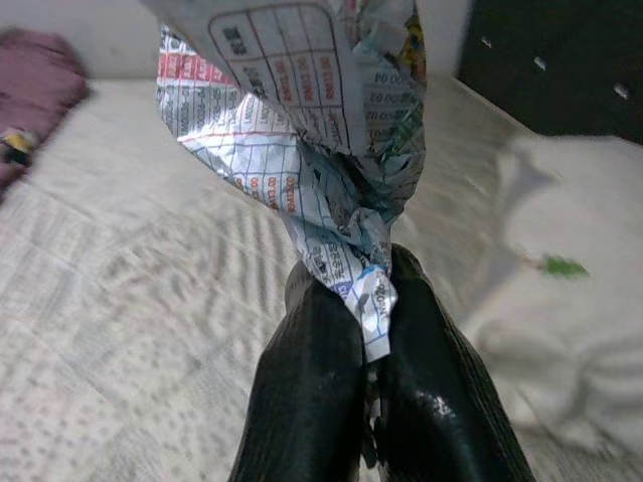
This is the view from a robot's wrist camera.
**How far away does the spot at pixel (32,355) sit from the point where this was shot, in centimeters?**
49.9 cm

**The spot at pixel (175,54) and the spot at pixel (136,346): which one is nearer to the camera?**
the spot at pixel (175,54)

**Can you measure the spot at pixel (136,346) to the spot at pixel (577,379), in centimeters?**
49.5 cm

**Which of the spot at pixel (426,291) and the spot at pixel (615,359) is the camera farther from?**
the spot at pixel (615,359)

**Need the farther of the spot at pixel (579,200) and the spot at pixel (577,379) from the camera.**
the spot at pixel (579,200)

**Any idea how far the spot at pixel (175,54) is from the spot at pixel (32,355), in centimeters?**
56.3 cm

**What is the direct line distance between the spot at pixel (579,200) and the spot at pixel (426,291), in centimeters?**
57.6 cm

